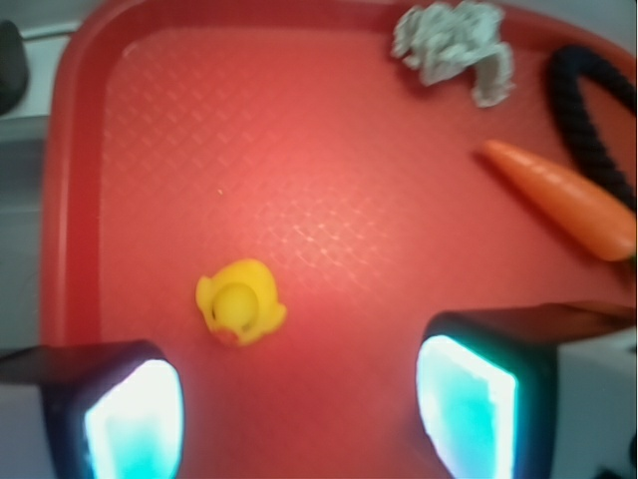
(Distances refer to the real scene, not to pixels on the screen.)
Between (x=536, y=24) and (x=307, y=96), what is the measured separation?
149 millimetres

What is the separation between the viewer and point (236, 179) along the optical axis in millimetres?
152

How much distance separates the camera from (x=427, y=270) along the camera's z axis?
157 mm

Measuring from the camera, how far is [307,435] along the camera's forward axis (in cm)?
13.9

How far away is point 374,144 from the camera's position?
0.535ft

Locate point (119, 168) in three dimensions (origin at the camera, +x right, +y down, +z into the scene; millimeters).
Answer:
(-83, -35, 146)

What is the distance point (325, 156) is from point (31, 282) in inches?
5.72

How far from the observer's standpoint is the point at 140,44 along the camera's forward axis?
0.156 meters

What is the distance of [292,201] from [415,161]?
6.6 cm

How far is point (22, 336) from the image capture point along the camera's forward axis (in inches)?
5.23

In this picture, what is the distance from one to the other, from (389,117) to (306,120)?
0.043 meters

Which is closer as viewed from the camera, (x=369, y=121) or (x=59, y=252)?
(x=59, y=252)

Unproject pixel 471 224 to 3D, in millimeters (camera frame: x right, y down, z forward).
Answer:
(85, -10, 164)

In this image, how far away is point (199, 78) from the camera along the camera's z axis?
15.7 cm

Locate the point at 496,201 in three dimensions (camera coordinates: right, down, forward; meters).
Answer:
(0.101, -0.023, 0.167)

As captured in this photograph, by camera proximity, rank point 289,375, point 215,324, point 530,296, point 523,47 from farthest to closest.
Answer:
point 523,47
point 530,296
point 289,375
point 215,324

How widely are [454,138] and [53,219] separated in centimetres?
19.1

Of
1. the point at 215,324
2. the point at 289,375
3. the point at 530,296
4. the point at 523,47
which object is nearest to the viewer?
the point at 215,324

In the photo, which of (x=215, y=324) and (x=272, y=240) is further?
(x=272, y=240)

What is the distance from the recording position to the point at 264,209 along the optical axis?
15.1 centimetres

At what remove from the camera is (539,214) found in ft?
0.557

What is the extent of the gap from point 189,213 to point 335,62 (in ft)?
0.351
